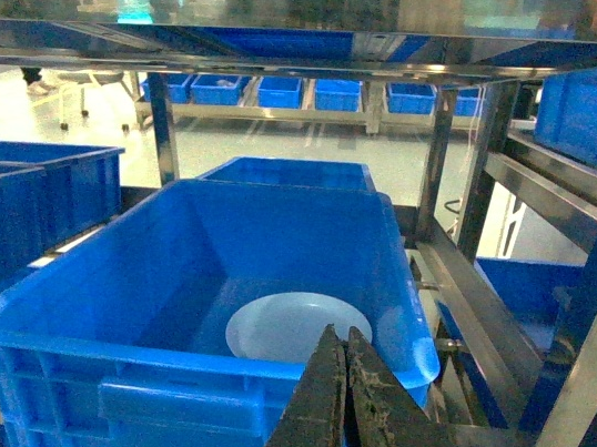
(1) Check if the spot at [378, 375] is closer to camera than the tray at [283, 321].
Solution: Yes
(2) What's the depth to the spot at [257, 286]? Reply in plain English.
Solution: The depth of the spot at [257, 286] is 72.1 cm.
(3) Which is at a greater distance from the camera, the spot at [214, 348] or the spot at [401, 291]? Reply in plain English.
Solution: Comparing how far the spot at [214, 348] and the spot at [401, 291] are from the camera, the farther is the spot at [214, 348].
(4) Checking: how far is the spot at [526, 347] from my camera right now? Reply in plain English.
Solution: Measured from the camera, the spot at [526, 347] is 59.1 cm away.
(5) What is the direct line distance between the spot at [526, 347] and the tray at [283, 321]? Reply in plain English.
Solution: Measured in 3D, the distance from the spot at [526, 347] to the tray at [283, 321] is 33.2 cm.
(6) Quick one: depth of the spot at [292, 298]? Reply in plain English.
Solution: Seen from the camera, the spot at [292, 298] lies at a depth of 63.8 cm.
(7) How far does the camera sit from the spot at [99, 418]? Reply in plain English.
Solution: Looking through the camera, the spot at [99, 418] is about 29.4 cm away.
